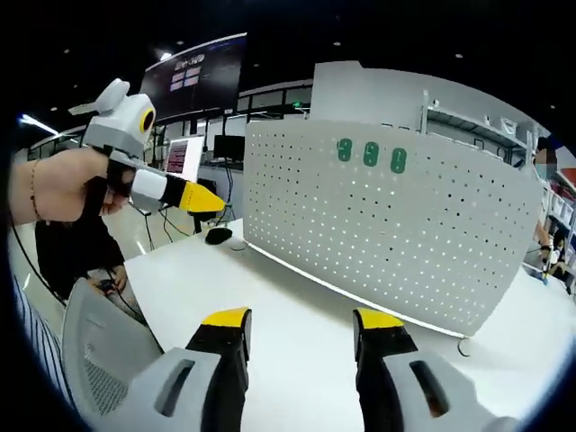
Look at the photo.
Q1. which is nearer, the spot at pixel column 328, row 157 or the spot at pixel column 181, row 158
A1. the spot at pixel column 328, row 157

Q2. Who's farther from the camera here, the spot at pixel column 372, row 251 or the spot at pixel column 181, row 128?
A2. the spot at pixel column 181, row 128

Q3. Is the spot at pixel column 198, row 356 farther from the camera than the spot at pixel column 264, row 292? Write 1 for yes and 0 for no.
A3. 0

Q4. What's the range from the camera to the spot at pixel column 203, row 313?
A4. approx. 12.5 inches

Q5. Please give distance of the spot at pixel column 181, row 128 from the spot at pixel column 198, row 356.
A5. approx. 222.5 inches

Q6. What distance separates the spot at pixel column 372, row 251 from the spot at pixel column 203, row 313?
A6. approx. 14.3 inches

